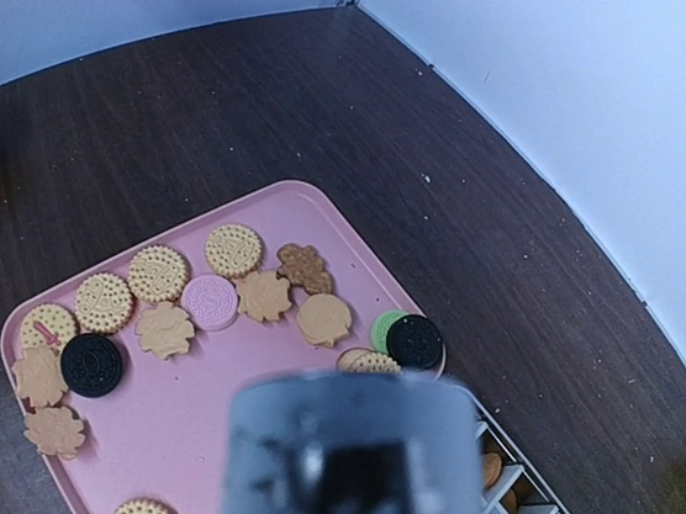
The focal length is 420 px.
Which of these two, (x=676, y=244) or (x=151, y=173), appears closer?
(x=151, y=173)

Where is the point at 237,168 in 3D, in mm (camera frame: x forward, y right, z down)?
(386, -101, -85)

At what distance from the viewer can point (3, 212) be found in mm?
293

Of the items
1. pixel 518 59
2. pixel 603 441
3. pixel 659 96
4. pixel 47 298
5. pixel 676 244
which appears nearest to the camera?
pixel 47 298

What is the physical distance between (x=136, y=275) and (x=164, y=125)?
0.594 feet

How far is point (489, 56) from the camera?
1.727ft

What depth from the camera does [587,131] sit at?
459mm

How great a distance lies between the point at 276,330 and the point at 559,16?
1.612 ft

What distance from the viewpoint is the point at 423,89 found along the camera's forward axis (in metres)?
0.540

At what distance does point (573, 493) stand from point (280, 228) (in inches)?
14.30

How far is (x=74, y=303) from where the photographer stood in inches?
10.76

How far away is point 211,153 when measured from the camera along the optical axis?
388 millimetres

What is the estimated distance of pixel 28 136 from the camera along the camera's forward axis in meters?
0.339

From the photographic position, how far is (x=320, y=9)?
594 millimetres

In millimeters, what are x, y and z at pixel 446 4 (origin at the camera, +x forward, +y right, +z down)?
(536, 156, -378)

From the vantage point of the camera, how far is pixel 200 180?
1.211 ft

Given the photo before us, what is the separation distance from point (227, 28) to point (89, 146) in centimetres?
27.3

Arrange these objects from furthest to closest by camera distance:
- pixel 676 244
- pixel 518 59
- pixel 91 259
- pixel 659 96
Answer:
pixel 518 59 > pixel 676 244 > pixel 659 96 > pixel 91 259

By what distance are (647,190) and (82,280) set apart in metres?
0.605

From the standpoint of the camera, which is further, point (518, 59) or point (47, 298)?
point (518, 59)

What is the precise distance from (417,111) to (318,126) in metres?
0.144

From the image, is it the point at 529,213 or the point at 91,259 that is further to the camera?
the point at 529,213

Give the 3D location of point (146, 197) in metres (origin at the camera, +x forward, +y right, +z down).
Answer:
(0.344, -0.176, -0.052)
